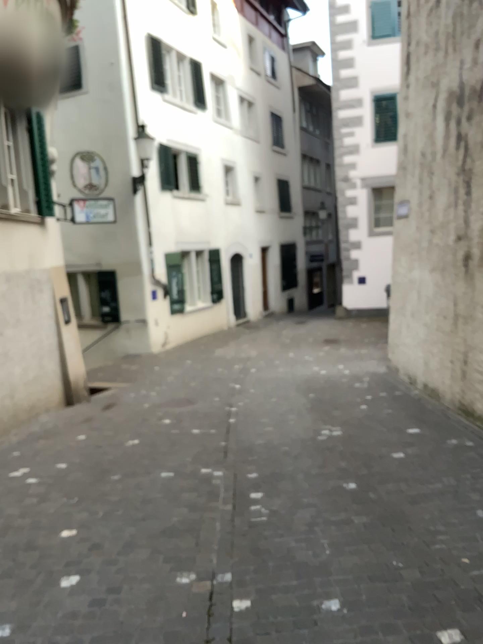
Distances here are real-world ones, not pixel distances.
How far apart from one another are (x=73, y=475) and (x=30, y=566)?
162 centimetres

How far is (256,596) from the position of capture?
2.58 meters

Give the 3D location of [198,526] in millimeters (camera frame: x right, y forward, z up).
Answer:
(-267, 3465, -1348)

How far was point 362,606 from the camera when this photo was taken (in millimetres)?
2406

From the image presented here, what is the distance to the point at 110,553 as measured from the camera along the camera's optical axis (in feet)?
10.2

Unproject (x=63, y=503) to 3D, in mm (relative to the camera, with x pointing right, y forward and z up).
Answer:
(-1295, 3953, -1373)

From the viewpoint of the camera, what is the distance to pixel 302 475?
4.28 meters

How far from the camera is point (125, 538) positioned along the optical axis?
3.31m

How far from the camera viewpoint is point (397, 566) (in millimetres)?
2738

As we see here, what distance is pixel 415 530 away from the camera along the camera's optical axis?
10.3ft

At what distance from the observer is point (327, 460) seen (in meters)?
4.59

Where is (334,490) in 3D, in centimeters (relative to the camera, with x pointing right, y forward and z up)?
(68, 389, -126)

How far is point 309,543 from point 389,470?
1.37 metres

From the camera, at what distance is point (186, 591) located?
2672 millimetres
